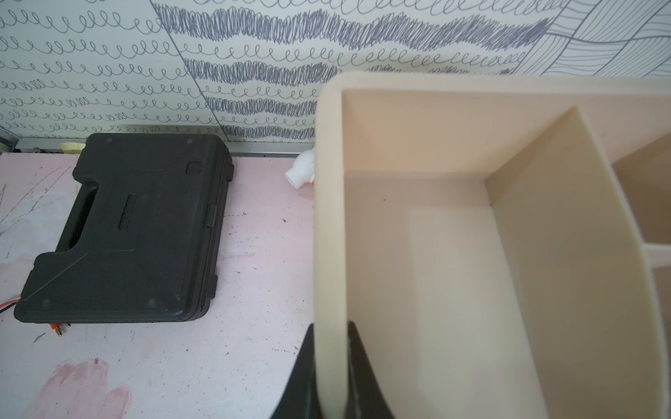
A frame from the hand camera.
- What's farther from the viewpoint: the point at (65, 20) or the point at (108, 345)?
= point at (108, 345)
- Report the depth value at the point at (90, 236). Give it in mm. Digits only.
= 278
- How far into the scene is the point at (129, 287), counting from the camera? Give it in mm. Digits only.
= 260
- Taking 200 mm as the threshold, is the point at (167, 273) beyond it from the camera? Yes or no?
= Yes
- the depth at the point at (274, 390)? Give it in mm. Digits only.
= 284
